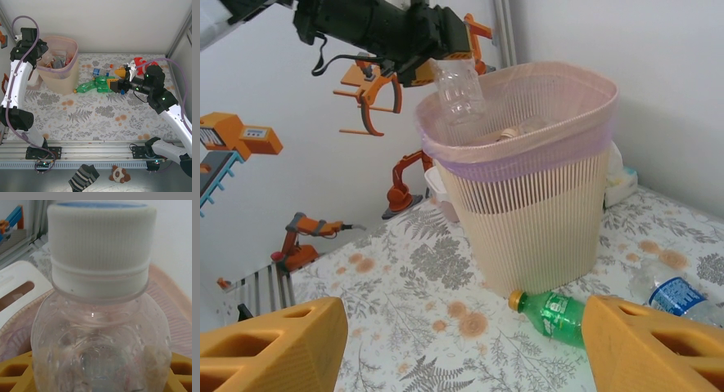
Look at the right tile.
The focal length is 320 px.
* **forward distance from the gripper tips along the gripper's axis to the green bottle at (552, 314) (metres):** 0.25
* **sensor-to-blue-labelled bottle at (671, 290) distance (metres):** 0.42
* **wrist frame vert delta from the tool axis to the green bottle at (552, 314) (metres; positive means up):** -0.26
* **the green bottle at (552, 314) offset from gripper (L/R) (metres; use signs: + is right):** +0.12
